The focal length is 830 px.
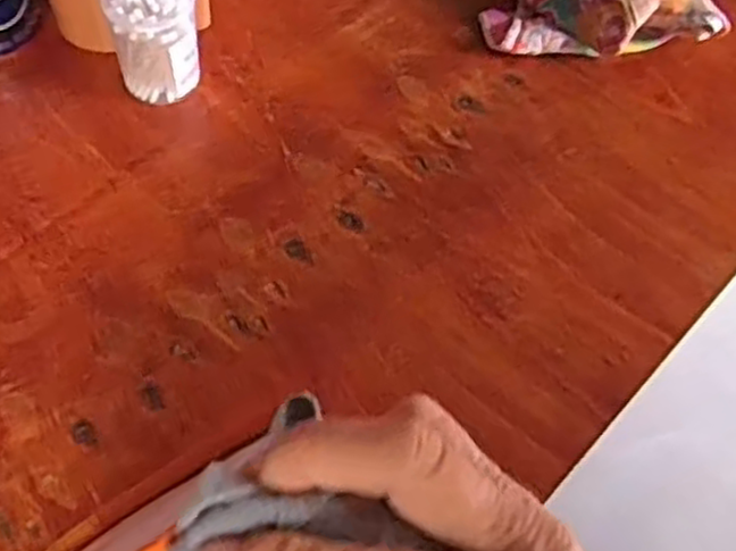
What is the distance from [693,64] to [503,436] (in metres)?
0.308

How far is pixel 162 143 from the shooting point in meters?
0.501

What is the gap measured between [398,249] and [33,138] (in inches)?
9.04

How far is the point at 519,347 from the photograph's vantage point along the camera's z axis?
46.2cm

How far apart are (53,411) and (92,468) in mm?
37

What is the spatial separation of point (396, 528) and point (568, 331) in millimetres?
282

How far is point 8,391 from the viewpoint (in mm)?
420

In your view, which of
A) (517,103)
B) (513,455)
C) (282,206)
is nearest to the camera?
(513,455)

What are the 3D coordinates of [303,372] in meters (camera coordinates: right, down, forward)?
(-0.035, 0.051, 0.442)

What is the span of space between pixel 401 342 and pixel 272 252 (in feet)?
0.295

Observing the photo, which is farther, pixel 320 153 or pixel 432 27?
pixel 432 27

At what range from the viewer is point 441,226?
49.1 centimetres

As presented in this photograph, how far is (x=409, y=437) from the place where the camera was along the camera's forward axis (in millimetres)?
208

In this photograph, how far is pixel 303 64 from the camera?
0.541 meters

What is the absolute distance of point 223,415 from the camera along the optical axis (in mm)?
424

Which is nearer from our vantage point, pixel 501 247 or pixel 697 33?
pixel 501 247

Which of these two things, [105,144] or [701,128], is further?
[701,128]

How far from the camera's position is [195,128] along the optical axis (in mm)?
507

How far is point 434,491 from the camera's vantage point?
20.7 cm

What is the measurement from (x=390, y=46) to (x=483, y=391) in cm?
24.0

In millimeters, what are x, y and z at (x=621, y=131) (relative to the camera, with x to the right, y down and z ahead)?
(163, -93, 541)

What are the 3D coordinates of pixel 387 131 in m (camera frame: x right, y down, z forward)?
(0.012, -0.091, 0.518)

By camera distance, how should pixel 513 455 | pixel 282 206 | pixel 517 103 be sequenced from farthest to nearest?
pixel 517 103, pixel 282 206, pixel 513 455
